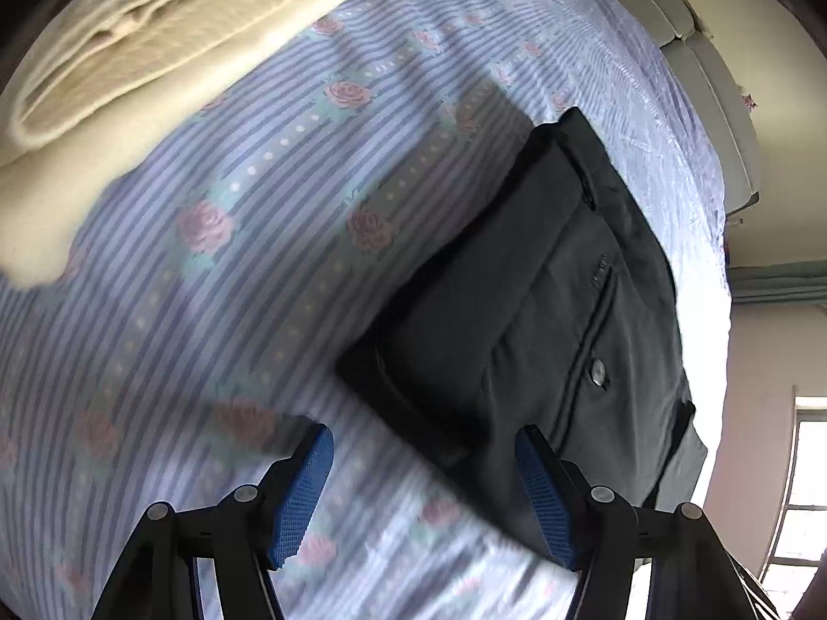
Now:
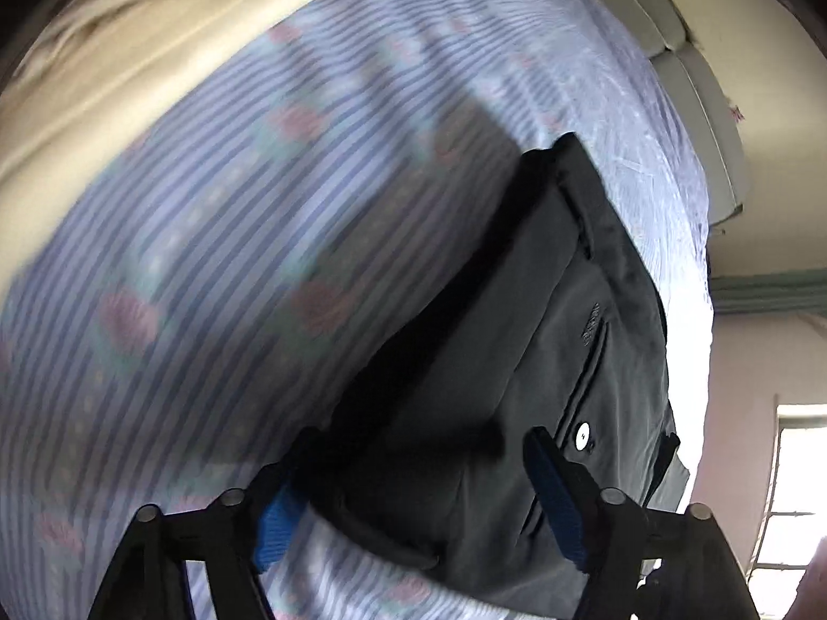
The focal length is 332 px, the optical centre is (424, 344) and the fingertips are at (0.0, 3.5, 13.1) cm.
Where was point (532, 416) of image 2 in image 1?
[548, 340]
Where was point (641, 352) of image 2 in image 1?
[651, 309]
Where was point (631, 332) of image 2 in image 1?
[640, 287]
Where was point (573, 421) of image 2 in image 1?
[588, 355]
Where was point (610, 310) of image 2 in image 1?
[618, 262]
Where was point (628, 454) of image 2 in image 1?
[642, 406]
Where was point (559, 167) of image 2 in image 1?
[561, 131]
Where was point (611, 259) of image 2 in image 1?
[616, 215]
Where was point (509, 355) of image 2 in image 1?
[522, 272]
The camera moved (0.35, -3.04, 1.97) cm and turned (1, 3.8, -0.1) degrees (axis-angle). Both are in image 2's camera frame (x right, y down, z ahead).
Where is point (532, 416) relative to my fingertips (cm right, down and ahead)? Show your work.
Same point in image 1: (548, 340)
Lens distortion: small
Without the rotation = (548, 340) rotated by (-1, -3.8, 0.1) degrees = (523, 346)
Shift in y = 346 − 416 = -70 px
Pixels from centre = 346 − 344 = 2 px
Depth = (focal length × move down − pixels from centre × move ahead) ÷ shift = (332 × (-3.04) − 2 × 1.97) ÷ (-70) = (-1009.28 − 3.94) ÷ (-70) = -1013.22 ÷ (-70) = 14.5 cm
Right of the camera ≈ 4.9 cm
Down from the camera ≈ 3.3 cm
Offset = (right, down, depth) − fingertips = (4.9, 3.3, 14.5) − (0.0, 3.5, 13.1) = (4.9, -0.2, 1.4) cm
If I closed now, would that point be between the fingertips? maybe
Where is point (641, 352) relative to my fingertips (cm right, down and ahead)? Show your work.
Same point in image 1: (651, 309)
Lens distortion: too large to triangulate
Depth by eye ≈ 22.5 cm
Right of the camera ≈ 17.4 cm
Down from the camera ≈ 0.6 cm
Offset = (right, down, depth) − fingertips = (17.4, 0.6, 22.5) − (0.0, 3.5, 13.1) = (17.4, -2.9, 9.4) cm
If I closed now, would that point be between the fingertips? no
